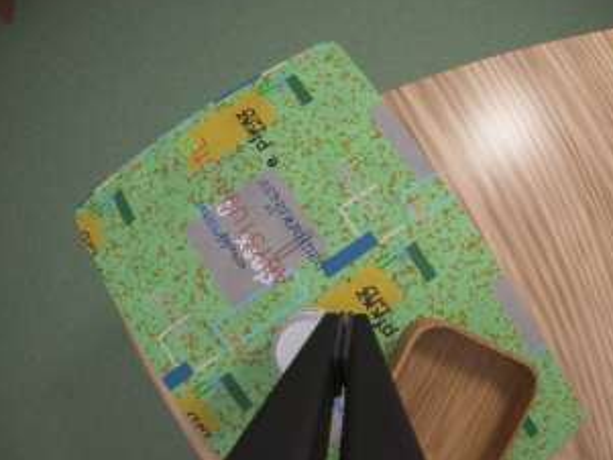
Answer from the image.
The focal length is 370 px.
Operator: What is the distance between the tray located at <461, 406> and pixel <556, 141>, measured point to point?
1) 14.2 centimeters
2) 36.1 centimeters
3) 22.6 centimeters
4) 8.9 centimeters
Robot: 2
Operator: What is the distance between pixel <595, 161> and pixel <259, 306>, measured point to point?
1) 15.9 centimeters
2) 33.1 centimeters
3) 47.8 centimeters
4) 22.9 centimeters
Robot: 3
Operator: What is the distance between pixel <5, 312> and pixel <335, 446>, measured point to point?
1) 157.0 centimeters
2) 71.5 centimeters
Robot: 1
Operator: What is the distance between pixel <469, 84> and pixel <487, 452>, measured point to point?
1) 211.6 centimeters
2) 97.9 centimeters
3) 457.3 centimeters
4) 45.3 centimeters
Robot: 4
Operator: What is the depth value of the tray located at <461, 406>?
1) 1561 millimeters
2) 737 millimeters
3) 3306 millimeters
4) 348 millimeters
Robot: 4
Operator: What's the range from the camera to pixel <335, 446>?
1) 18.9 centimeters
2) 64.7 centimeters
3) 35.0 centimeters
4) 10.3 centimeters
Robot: 3
